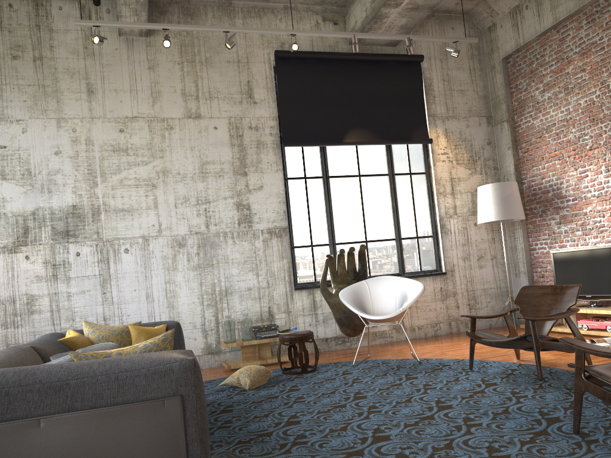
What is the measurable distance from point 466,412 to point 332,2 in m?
6.56

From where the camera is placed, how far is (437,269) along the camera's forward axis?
8521mm

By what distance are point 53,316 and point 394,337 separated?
4803mm

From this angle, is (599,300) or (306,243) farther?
(306,243)

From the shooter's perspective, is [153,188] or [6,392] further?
[153,188]

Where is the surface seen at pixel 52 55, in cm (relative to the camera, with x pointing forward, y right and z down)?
(703, -336, -253)

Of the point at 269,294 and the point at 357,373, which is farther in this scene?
the point at 269,294

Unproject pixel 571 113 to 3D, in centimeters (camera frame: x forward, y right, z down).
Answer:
(748, 376, -188)

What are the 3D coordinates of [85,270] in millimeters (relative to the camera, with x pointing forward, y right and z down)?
(6926, -2880, 320)

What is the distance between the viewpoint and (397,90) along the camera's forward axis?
8.44m

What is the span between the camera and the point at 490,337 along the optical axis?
510 centimetres

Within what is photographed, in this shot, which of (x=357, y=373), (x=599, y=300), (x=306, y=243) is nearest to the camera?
(x=357, y=373)

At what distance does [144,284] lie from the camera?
7121 millimetres

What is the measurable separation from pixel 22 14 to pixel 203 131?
8.97ft

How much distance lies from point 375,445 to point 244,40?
631 centimetres

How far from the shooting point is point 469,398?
432 centimetres

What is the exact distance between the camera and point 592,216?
7.26 meters

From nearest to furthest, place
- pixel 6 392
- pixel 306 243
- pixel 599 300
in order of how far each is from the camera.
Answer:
pixel 6 392
pixel 599 300
pixel 306 243

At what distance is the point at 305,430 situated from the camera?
3.87 m

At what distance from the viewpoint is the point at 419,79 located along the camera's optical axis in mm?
8554

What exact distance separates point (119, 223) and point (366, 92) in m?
4.22

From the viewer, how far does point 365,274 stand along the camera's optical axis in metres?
7.51

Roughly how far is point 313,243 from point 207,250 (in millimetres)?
1603
